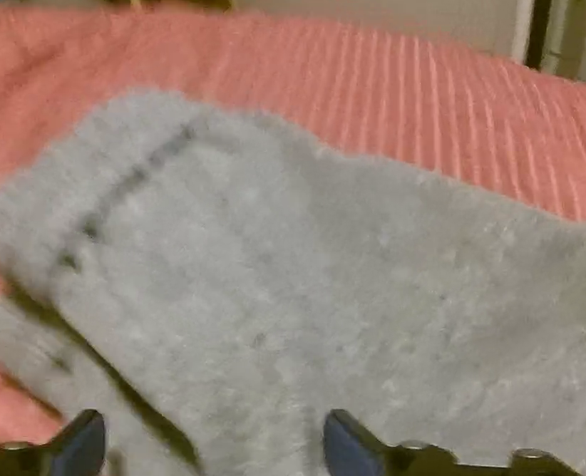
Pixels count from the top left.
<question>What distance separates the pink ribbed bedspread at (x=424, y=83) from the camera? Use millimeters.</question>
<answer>That's 405 mm.</answer>
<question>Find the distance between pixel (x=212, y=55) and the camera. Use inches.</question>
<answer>Around 18 in.</answer>
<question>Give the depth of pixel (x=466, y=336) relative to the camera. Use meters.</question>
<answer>That's 0.22 m.</answer>
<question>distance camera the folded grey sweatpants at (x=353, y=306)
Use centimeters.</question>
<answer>That's 22 cm.</answer>
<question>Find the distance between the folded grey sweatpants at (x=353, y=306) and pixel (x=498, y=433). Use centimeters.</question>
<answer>I'd say 8 cm.</answer>
